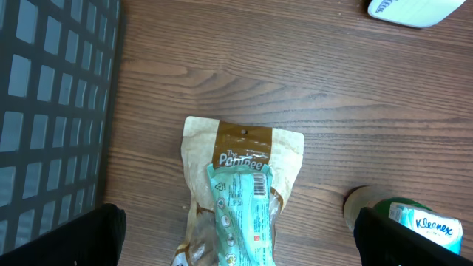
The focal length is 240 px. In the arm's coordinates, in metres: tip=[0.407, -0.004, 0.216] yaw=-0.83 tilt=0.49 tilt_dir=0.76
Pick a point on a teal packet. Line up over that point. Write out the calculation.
Teal packet: at (240, 184)
Where the gripper would land: (237, 168)
Gap right in the image ≈ 0.004 m
Gap up in the image ≈ -0.015 m
Image right, in the arm's axes = (cos(yaw), sin(yaw)) = (cos(-0.83), sin(-0.83)) = (0.675, -0.738)
Image up, in the arm's axes = (-sin(yaw), cos(yaw)) = (0.738, 0.675)
Move = gap right × image right + gap up × image up = 0.004 × (0.675, -0.738) + (-0.015) × (0.738, 0.675) = (-0.008, -0.013) m
Goal = tip + move = (0.407, -0.004) + (-0.008, -0.013) = (0.399, -0.017) m
Distance to move = √((-0.008)² + (-0.013)²) = 0.015 m
Lined up before the move (within 0.02 m)? 0.015 < 0.02, so yes
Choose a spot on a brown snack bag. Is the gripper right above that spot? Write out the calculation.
Brown snack bag: at (224, 144)
Where the gripper would land: (237, 168)
Gap right in the image ≈ -0.017 m
Gap up in the image ≈ 0.028 m
Image right, in the arm's axes = (cos(yaw), sin(yaw)) = (cos(-0.83), sin(-0.83)) = (0.675, -0.738)
Image up, in the arm's axes = (-sin(yaw), cos(yaw)) = (0.738, 0.675)
Move = gap right × image right + gap up × image up = -0.017 × (0.675, -0.738) + 0.028 × (0.738, 0.675) = (0.009, 0.031) m
Goal = tip + move = (0.407, -0.004) + (0.009, 0.031) = (0.416, 0.027) m
Distance to move = √(0.009² + 0.031²) = 0.032 m
Lined up (within 0.02 m)? 0.032 ≥ 0.02, so no
